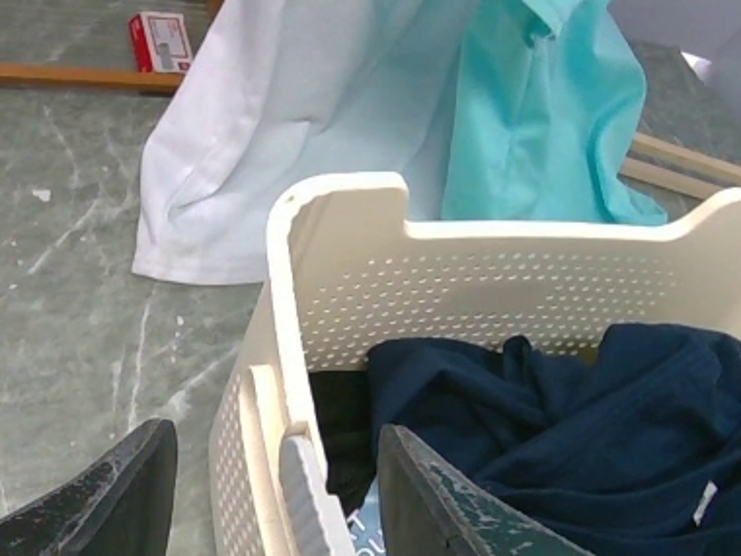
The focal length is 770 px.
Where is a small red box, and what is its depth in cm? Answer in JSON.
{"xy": [160, 41], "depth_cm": 62.1}
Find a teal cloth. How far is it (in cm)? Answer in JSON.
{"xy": [585, 100], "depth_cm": 67.2}
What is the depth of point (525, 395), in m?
0.425
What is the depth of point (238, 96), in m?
0.516
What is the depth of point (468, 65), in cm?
51.1
